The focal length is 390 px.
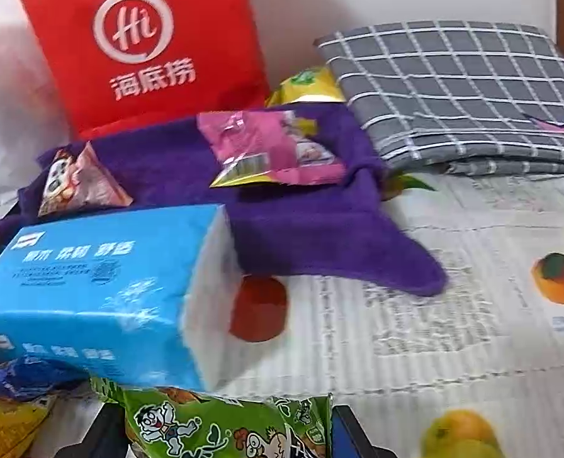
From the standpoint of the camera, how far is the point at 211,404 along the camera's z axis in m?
0.091

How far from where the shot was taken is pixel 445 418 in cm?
15.5

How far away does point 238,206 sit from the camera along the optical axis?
0.308 m

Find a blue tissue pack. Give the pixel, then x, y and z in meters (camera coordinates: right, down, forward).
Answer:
(106, 294), at (-0.080, 0.028, 0.163)

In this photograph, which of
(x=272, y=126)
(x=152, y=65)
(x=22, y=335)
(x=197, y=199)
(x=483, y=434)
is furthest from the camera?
(x=152, y=65)

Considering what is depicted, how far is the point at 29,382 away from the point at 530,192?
0.399 m

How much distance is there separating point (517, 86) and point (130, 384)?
1.610ft

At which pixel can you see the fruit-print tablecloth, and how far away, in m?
(501, 324), 0.192 m

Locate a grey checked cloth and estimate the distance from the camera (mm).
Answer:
(471,92), 374 mm

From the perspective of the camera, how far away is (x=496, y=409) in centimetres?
15.4

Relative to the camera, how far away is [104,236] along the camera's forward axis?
7.85 inches

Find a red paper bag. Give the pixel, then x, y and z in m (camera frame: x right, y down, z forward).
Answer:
[143, 22], at (-0.129, -0.221, 0.343)

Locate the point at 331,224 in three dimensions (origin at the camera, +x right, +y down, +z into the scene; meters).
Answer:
(0.029, -0.003, 0.224)

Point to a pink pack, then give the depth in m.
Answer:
(270, 149), 0.291 m

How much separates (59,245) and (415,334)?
0.208 meters

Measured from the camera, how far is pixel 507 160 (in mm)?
312

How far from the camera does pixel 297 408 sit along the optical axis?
4.10 inches

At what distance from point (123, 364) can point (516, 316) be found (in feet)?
0.728

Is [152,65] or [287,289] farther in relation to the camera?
[152,65]

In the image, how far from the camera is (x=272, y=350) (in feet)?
0.650

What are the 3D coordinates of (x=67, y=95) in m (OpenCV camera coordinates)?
(-0.240, -0.171, 0.388)

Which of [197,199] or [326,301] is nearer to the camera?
[326,301]
